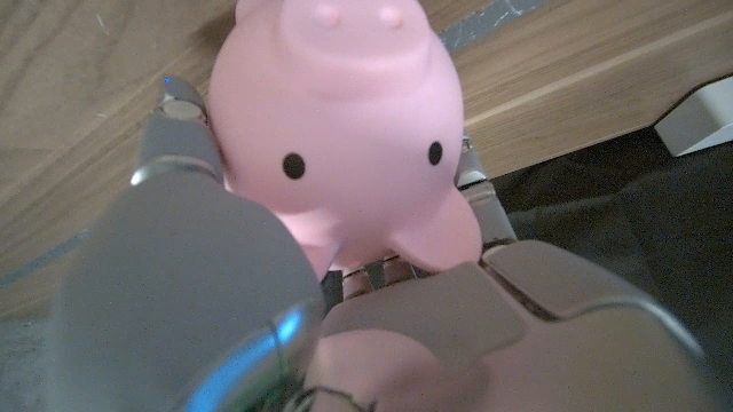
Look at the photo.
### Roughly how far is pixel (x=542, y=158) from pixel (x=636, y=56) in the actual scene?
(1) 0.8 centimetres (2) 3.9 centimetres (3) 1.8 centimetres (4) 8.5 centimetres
4

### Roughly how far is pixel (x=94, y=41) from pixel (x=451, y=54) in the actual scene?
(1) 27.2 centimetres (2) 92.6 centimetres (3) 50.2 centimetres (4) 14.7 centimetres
4

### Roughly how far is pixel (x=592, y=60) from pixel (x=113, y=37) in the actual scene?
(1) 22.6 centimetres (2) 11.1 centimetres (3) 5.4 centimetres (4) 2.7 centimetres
1

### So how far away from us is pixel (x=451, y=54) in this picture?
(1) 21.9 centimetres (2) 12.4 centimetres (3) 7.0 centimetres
2

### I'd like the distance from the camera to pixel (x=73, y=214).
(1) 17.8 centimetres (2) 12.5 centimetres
1

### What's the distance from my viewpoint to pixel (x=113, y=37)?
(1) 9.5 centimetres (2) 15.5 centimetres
1

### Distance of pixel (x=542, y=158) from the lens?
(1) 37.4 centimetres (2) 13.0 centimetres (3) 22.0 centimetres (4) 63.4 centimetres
3

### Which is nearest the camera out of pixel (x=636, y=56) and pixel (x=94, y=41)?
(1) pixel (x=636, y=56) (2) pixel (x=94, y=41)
2

